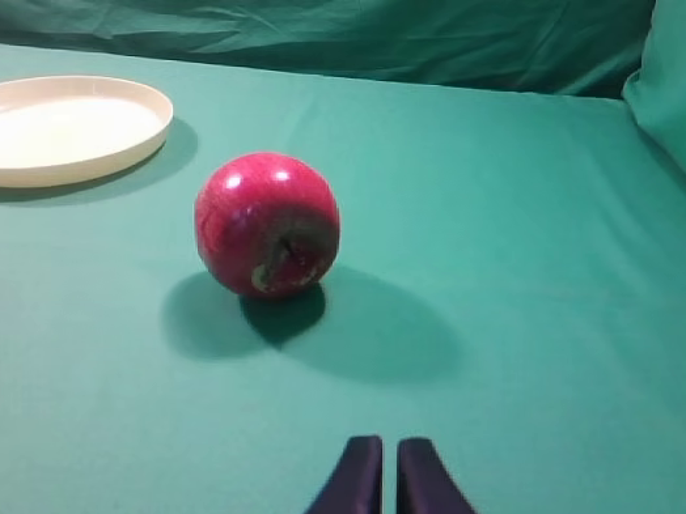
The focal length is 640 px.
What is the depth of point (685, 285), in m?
0.412
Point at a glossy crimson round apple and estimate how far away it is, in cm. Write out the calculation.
Location: (269, 225)
Edge pixels: (267, 152), (267, 297)
Span in pixels = 297 - 152 = 145 px
Actual span: about 7.8 cm
Depth = focal length * actual span / span in pixels = 640 * 7.8 / 145 = 34.4 cm
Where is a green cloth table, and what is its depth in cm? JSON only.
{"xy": [595, 394], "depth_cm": 33.1}
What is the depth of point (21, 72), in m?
0.639
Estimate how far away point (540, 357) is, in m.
0.351
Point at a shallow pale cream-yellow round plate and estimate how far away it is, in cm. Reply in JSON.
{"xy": [62, 130], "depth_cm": 53.3}
